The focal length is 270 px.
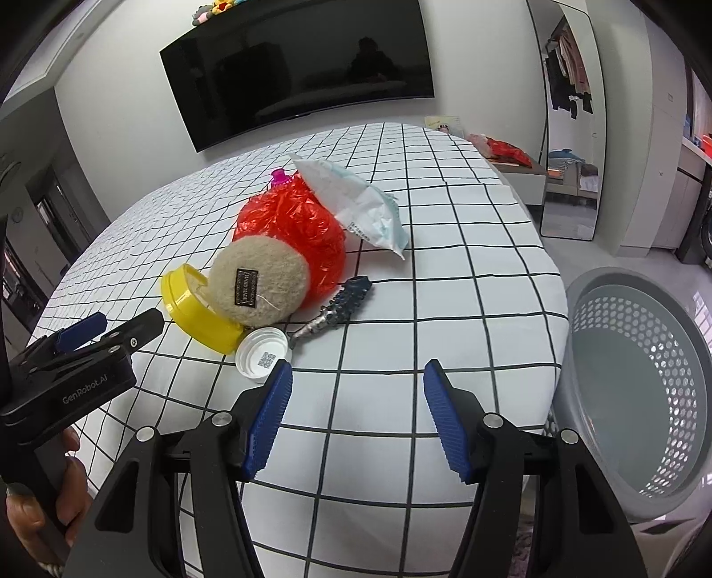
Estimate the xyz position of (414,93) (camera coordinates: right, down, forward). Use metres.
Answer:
(0.278, -1.030, 1.028)

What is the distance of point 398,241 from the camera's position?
0.189 metres

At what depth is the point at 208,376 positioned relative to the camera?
181 mm

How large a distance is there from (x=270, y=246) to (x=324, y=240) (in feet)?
0.122

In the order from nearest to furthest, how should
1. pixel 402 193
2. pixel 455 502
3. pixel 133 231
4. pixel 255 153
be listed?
pixel 455 502, pixel 402 193, pixel 133 231, pixel 255 153

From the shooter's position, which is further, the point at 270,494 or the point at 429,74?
the point at 429,74

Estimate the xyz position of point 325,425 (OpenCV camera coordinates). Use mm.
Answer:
(-18, 69, 144)

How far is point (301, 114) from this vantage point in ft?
3.813

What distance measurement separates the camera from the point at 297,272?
0.585 feet

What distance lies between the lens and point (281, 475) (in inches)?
4.98

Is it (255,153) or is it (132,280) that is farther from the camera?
(255,153)

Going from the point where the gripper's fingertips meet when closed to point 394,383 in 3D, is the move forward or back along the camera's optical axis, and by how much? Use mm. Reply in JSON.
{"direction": "forward", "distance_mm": 25}

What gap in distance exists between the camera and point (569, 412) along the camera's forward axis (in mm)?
134

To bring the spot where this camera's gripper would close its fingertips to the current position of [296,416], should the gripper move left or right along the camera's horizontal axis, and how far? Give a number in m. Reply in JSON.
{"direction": "left", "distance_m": 0.038}

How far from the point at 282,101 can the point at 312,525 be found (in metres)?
1.573

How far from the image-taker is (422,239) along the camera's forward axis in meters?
0.237

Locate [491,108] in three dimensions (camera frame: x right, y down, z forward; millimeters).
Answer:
(699, -1021, 1032)

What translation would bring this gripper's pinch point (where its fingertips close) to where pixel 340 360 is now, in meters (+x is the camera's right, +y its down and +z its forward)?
(-0.012, 0.000, 0.043)

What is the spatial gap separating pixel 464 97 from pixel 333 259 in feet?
4.663

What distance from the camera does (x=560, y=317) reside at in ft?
0.519

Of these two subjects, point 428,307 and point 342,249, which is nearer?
point 428,307

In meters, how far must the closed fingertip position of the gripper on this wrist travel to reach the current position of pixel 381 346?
0.047

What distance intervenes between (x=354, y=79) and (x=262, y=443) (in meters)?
1.464

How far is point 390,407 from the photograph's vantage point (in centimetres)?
14.5

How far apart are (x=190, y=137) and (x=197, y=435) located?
1.933 metres

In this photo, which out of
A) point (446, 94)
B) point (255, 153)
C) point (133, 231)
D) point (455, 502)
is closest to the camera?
point (455, 502)

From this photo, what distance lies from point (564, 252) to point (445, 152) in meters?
1.249
